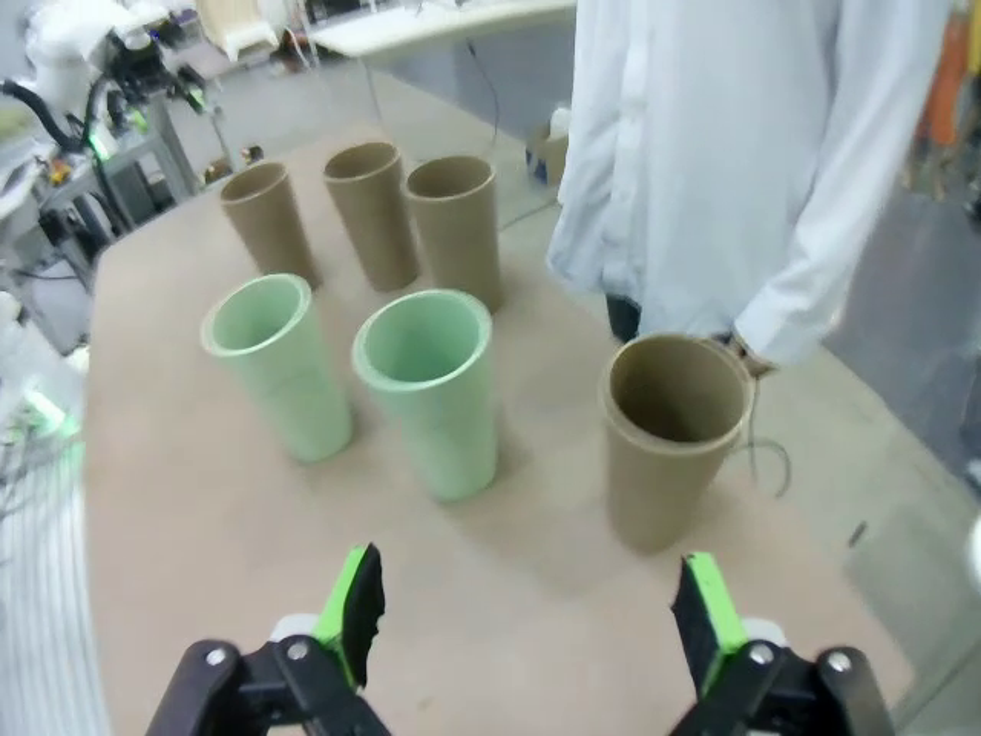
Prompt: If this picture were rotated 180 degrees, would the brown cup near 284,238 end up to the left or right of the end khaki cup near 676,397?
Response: right

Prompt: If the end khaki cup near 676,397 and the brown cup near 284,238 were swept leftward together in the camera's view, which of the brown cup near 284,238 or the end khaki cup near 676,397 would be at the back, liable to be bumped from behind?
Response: the end khaki cup

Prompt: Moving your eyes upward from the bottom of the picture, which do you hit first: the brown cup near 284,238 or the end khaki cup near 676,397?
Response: the end khaki cup

